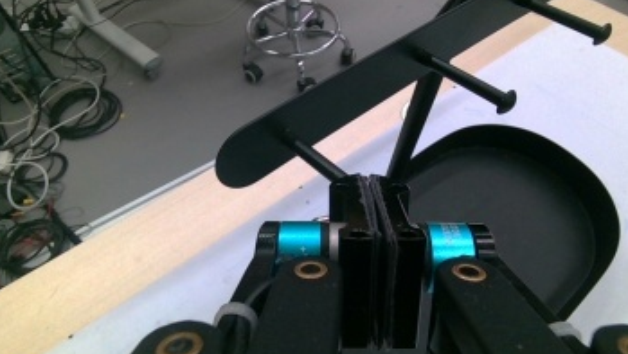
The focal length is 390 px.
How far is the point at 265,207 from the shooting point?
1.104 feet

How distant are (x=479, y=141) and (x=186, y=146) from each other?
1043 millimetres

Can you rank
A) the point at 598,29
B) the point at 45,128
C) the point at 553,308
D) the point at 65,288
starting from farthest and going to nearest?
1. the point at 45,128
2. the point at 65,288
3. the point at 553,308
4. the point at 598,29

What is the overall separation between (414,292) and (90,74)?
1.614m

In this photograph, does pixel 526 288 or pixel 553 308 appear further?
pixel 553 308

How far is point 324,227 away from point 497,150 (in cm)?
31.5

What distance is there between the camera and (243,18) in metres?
1.614

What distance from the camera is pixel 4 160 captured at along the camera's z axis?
1189 mm

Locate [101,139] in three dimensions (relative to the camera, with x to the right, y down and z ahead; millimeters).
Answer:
(-668, -118, 1253)

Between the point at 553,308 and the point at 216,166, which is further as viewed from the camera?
the point at 553,308

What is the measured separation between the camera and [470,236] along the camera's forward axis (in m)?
0.083

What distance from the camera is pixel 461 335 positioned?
0.059 metres

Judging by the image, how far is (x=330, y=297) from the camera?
64mm

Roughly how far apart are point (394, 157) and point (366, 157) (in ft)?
0.356

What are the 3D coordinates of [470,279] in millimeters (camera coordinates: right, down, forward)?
(28, 18, 67)

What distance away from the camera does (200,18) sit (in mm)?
1615

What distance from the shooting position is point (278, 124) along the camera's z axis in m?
0.126

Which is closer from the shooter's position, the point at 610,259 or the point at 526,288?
the point at 526,288

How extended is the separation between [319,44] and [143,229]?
4.166 ft

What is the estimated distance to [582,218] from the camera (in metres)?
0.314

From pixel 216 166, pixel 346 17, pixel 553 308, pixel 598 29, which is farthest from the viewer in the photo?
pixel 346 17

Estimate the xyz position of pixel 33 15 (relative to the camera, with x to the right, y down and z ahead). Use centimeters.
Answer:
(-104.6, -60.3, 150.5)

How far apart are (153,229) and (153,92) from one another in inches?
45.83
